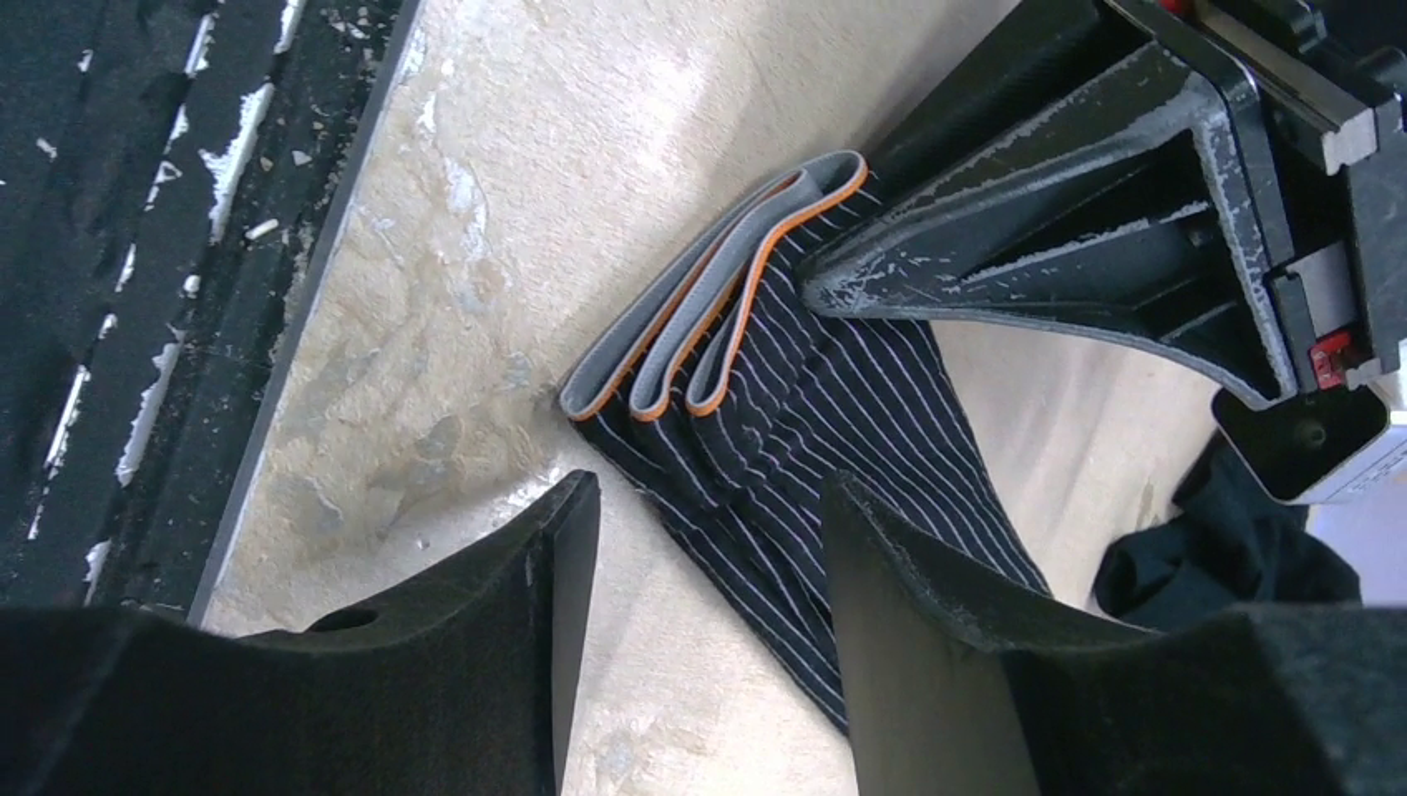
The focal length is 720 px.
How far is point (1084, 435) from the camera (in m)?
0.295
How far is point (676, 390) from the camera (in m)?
0.152
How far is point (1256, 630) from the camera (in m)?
0.034
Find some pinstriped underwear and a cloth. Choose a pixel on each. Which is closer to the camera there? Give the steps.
Pinstriped underwear: at (735, 397), depth ≈ 16.0 cm
Cloth: at (1233, 554), depth ≈ 36.0 cm
Comparison: 16.0 < 36.0
Closer to the camera: pinstriped underwear
